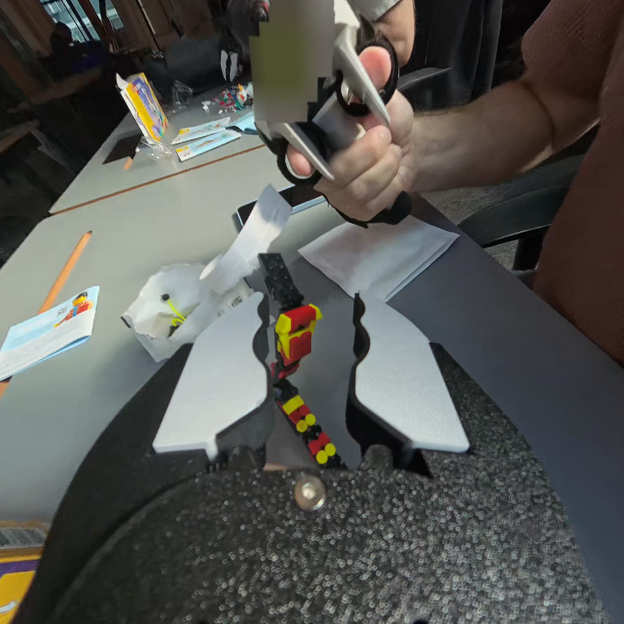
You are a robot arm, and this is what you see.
Query: how much behind pixel x=398, y=275 is pixel x=32, y=88
Options: 2.069 metres | 3.052 metres | 1.403 metres
Result: 3.052 metres
Query: What's the camera's distance to pixel x=34, y=161?
Options: 2.793 metres | 0.543 metres | 1.618 metres | 0.937 metres
Result: 2.793 metres
Query: Of pixel x=51, y=97 and pixel x=584, y=307, which one is farther from the camera?
Options: pixel x=51, y=97 | pixel x=584, y=307
Result: pixel x=51, y=97
Query: I'd like the distance from the camera to pixel x=487, y=158.
Options: 2.424 metres | 1.210 metres | 0.604 metres | 0.302 metres
Result: 0.302 metres
Query: Estimate the distance between the camera and pixel x=32, y=363.
Options: 0.325 metres | 0.601 metres
Result: 0.325 metres
